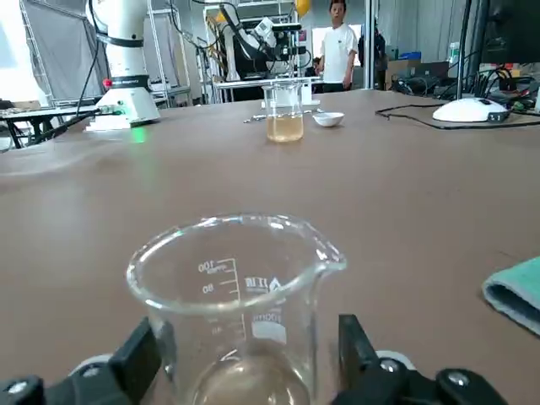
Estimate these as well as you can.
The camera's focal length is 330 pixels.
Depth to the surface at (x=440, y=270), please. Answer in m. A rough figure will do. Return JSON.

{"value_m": 0.20}

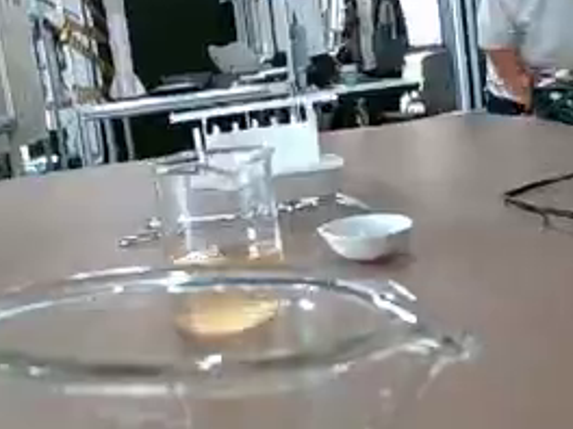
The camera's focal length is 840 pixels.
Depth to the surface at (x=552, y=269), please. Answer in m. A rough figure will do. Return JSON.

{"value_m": 0.53}

